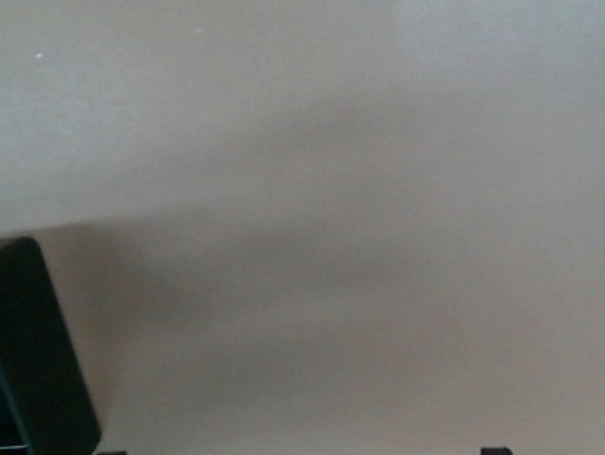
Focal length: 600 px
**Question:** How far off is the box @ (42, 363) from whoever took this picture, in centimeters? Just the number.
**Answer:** 51.7

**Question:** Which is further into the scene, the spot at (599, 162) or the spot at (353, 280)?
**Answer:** spot at (353, 280)

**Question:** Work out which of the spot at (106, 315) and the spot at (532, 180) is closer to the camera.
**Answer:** spot at (532, 180)

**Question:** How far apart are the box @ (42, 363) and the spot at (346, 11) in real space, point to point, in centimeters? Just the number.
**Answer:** 38.2

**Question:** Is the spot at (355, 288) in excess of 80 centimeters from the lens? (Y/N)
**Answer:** N.

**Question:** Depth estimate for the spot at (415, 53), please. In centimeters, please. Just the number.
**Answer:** 44.2

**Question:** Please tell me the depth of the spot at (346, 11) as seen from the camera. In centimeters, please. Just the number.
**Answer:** 44.4

